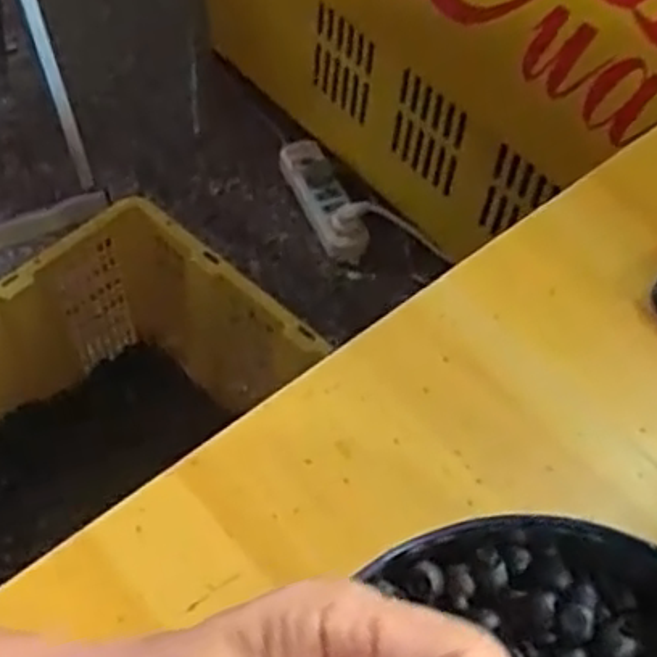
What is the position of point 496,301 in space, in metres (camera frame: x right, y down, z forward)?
(0.088, -0.013, 0.508)

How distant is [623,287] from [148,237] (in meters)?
0.537

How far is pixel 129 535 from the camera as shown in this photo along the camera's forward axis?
0.421 m

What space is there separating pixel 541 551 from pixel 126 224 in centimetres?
63.6

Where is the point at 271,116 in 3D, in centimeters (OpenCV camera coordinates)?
(-7.9, -28.4, 130.1)

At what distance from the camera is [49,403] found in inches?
37.21

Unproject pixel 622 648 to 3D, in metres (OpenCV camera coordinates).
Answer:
(0.110, 0.121, 0.356)

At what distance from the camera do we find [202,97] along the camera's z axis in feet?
4.429

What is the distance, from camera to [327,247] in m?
1.197

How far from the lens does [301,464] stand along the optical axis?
0.451 m

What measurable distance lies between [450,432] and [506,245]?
124mm

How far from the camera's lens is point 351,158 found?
1195 mm

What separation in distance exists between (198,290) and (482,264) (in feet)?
1.638

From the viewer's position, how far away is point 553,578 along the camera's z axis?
0.374 meters

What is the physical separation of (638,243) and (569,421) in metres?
0.125

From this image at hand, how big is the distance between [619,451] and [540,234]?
13.4 centimetres

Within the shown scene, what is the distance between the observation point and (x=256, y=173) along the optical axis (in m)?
1.285

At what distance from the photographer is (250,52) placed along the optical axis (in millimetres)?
1284
